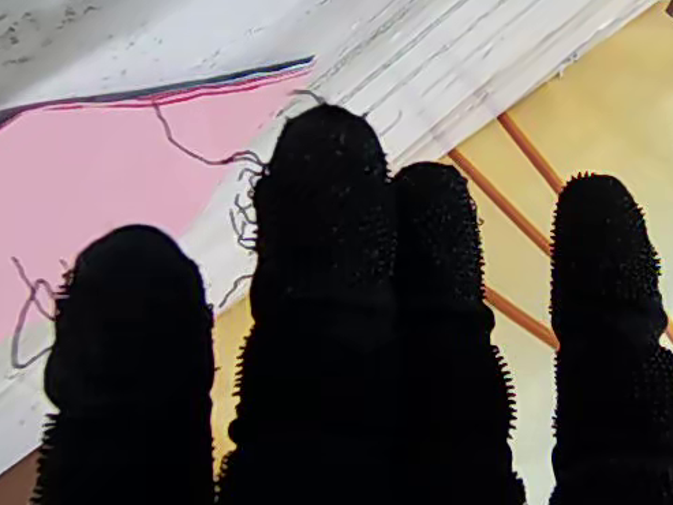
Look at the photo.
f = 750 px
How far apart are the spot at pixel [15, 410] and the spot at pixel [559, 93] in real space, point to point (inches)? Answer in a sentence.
From the spot at pixel [15, 410] to the spot at pixel [559, 93] it is 19.4 inches.
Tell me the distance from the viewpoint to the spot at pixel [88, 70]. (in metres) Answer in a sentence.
The spot at pixel [88, 70] appears at a camera distance of 0.189 metres.
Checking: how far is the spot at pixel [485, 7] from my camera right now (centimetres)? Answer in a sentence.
The z-distance from the camera to the spot at pixel [485, 7] is 34.6 centimetres.
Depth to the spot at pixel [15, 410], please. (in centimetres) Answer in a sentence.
The spot at pixel [15, 410] has a depth from the camera of 41.4 centimetres.
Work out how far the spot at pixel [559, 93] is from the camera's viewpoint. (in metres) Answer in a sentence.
The z-distance from the camera to the spot at pixel [559, 93] is 0.656 metres.
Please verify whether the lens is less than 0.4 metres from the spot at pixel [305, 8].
yep
